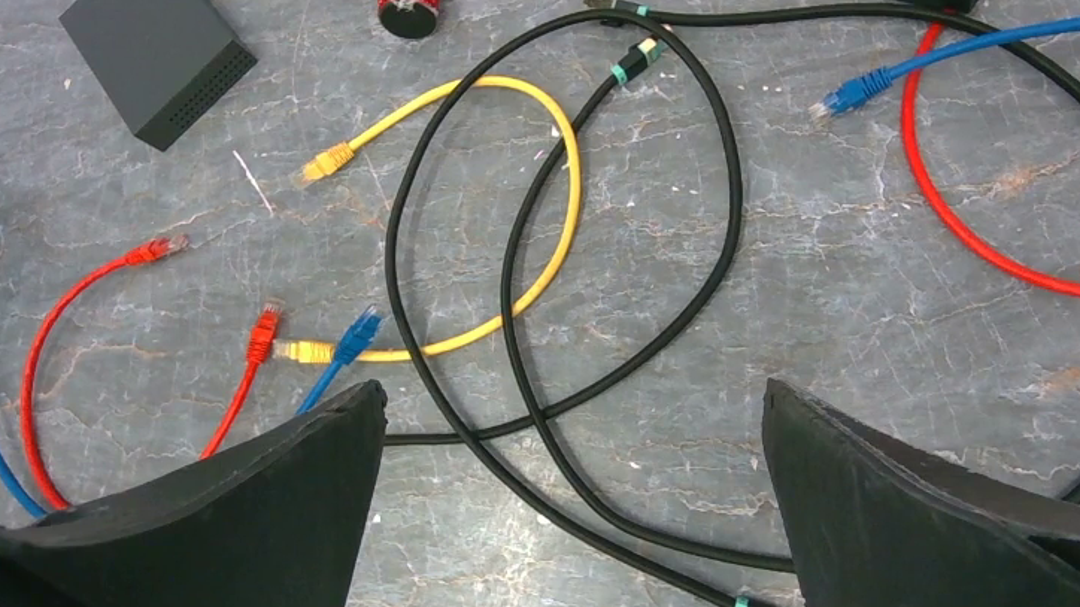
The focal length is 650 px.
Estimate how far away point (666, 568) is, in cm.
30.6
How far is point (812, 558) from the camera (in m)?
0.117
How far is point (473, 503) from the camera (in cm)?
34.8
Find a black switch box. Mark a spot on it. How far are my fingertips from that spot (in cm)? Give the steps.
Where the fingertips would meet: pixel (572, 395), depth: about 14.9 cm
Black switch box: pixel (164, 54), depth: about 46.7 cm
Forward = object depth - fingertip depth = 46.7 - 14.9 = 31.8 cm
Right of the fingertips: about -30.1 cm
Down from the fingertips: about -21.3 cm
Straight-line distance = sqrt(forward^2 + right^2 + down^2) = sqrt(31.8^2 + (-30.1)^2 + (-21.3)^2) = 48.7 cm
